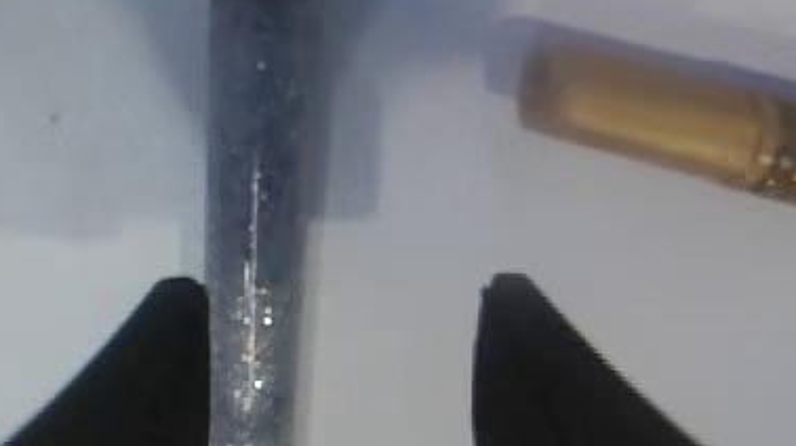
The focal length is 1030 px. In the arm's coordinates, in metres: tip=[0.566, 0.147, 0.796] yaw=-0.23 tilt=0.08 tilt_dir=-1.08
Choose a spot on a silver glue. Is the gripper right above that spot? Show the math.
Silver glue: at (257, 240)
Going straight down, the gripper lands at: (330, 210)
Error right in the image: about -0.010 m
Error up in the image: about 0.001 m
Image right, in the arm's axes = (cos(yaw), sin(yaw)) = (cos(-0.23), sin(-0.23)) = (0.974, -0.228)
Image up, in the arm's axes = (-sin(yaw), cos(yaw)) = (0.228, 0.974)
Move = error right * image right + error up * image up = -0.010 * (0.974, -0.228) + 0.001 * (0.228, 0.974) = (-0.010, 0.003) m
New position = tip + move = (0.566, 0.147) + (-0.010, 0.003) = (0.556, 0.150) m
Length of the move = sqrt((-0.010)^2 + 0.003^2) = 0.010 m
Lined up (within 0.02 m)? 0.010 < 0.02, so yes
